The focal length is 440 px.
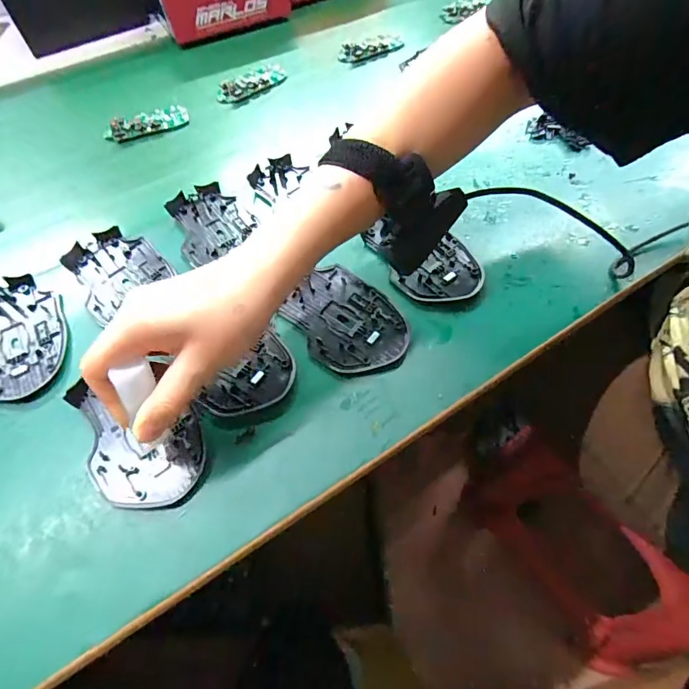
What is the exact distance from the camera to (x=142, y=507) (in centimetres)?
28.4

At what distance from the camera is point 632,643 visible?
2.268 ft

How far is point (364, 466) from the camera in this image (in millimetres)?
294

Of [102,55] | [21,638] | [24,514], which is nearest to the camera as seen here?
[21,638]

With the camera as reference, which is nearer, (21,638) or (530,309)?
(21,638)

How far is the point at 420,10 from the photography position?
69.1 cm

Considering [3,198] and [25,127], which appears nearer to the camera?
[3,198]

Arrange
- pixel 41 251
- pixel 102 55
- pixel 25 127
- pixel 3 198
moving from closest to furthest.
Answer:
pixel 41 251
pixel 3 198
pixel 25 127
pixel 102 55

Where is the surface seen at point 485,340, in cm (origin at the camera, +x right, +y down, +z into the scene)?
(11.0, -0.4, 34.3)

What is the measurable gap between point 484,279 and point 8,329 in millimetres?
391

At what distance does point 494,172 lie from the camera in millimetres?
443

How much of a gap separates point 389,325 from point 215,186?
0.24 m

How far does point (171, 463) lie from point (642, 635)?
0.74m

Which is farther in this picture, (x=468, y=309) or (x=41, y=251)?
(x=41, y=251)

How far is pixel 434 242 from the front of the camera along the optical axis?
1.057ft

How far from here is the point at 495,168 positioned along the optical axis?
0.45 metres

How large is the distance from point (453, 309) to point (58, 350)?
0.31 m

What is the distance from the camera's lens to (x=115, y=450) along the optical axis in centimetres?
29.9

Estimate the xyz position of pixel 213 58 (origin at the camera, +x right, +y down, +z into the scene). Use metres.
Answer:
(-0.180, -0.392, 0.577)

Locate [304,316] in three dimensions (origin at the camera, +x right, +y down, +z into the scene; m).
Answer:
(-0.032, -0.023, 0.349)

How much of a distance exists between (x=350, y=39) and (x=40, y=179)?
445mm

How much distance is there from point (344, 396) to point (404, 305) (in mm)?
91

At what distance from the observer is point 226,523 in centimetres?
27.9
